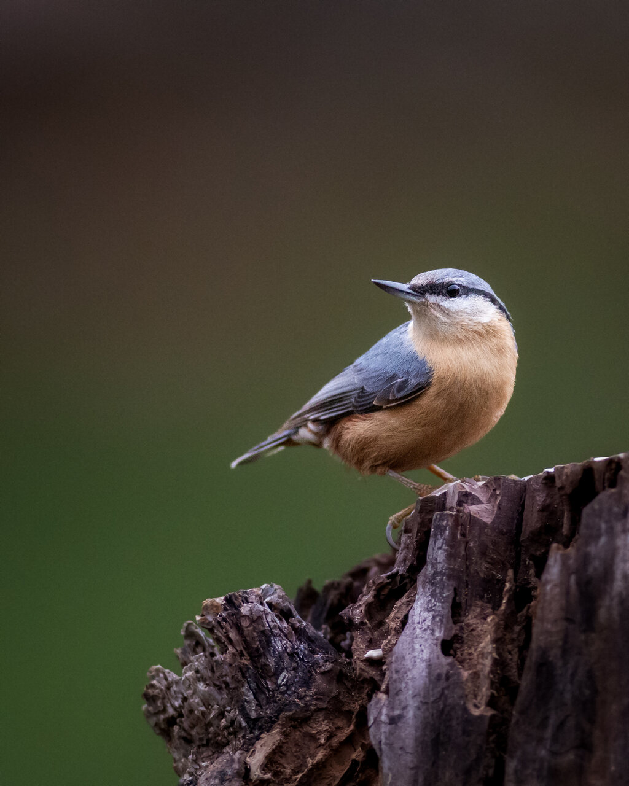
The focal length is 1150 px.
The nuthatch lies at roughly 391mm from the camera.
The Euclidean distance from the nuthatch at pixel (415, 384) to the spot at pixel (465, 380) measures 17mm.
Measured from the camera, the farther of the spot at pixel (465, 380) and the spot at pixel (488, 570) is the spot at pixel (465, 380).
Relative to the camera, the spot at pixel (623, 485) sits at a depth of 273mm.
